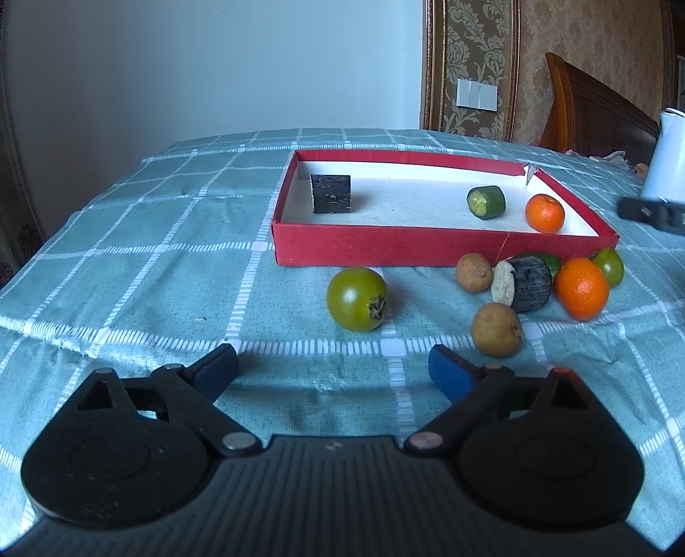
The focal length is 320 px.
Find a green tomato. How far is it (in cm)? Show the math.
Position in the image: (358, 292)
Endpoints: (356, 267), (356, 331)
Apparent size = 331 − 267 = 64 px
True size ≈ 3.4 cm
Depth = focal length × true size / apparent size = 320 × 3.4 / 64 = 17.0 cm
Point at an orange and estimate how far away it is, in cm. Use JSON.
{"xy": [581, 287], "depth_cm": 15.9}
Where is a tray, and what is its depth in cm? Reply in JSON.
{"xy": [410, 215], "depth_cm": 28.6}
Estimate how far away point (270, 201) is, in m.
0.32
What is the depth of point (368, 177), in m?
0.36
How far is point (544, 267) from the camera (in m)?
0.17
